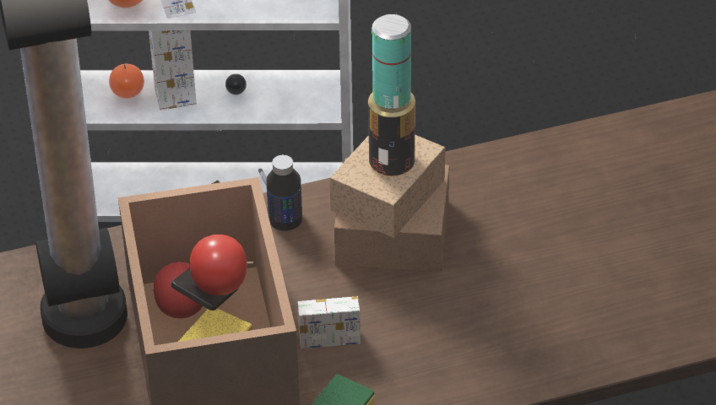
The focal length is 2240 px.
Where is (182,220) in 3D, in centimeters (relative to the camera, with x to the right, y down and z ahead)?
(-24.8, 2.6, 317.1)

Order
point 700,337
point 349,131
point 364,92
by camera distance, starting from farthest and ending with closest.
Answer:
point 364,92 > point 349,131 > point 700,337

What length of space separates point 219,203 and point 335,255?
7.94 inches

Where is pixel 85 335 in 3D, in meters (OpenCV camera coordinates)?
(-0.382, 0.186, 3.137)

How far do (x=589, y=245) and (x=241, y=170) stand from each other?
1.29 metres

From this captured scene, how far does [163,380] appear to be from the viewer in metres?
2.96

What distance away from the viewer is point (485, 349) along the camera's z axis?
3.15 meters

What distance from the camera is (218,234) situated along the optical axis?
3204 mm

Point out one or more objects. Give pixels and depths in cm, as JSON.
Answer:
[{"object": "can", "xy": [392, 137], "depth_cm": 313.7}]

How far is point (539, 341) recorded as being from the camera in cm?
315.8

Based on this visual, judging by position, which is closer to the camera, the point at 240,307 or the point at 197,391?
the point at 197,391

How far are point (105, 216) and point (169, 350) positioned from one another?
1.46 meters

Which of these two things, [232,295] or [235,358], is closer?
[235,358]

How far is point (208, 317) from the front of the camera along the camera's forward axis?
3.15 meters

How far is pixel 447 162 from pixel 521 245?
0.21m

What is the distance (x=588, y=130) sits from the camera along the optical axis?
3471 mm

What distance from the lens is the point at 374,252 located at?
324.3cm

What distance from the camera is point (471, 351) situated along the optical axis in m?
3.15
